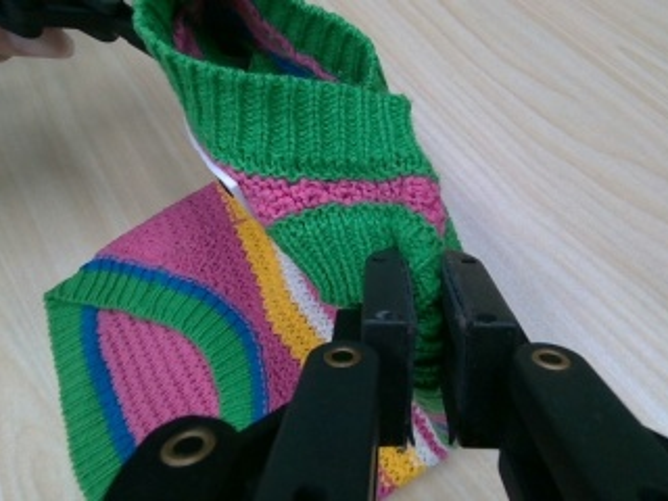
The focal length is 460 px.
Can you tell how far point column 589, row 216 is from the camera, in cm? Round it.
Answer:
It's roughly 21 cm from the lens.
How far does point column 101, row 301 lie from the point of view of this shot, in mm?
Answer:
About 213 mm.
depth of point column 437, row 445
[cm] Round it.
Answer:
Point column 437, row 445 sits about 17 cm away.
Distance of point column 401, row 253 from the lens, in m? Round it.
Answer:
Maybe 0.11 m.
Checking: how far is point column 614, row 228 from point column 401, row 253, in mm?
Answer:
Approximately 149 mm.
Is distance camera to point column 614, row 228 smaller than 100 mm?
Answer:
No
